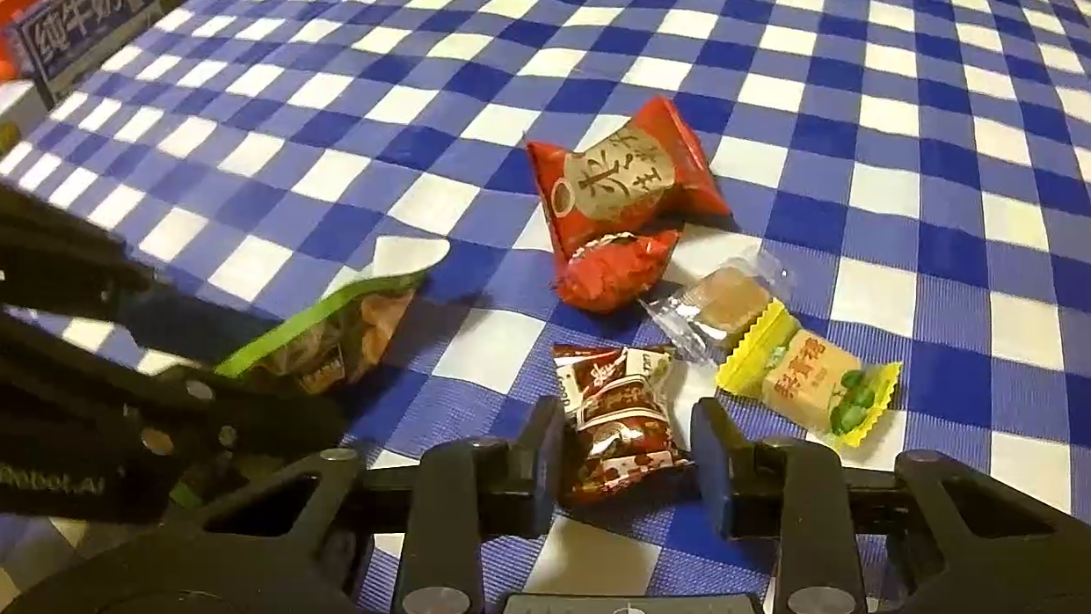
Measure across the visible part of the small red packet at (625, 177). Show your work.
True span ≈ 5.8 cm
Endpoints: (542, 205), (703, 153)
Apparent span = √((703 - 542)² + (205 - 153)²) = 169 px
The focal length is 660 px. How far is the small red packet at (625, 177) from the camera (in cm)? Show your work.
Distance from the camera = focal length · true span / apparent span = 660 · 5.8 / 169 = 22.7 cm
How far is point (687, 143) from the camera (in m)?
0.226
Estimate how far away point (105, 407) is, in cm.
9.2
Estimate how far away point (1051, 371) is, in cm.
17.4
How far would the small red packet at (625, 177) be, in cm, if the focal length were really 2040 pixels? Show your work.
Distance from the camera = focal length · true span / apparent span = 2040 · 5.8 / 169 = 70.0 cm
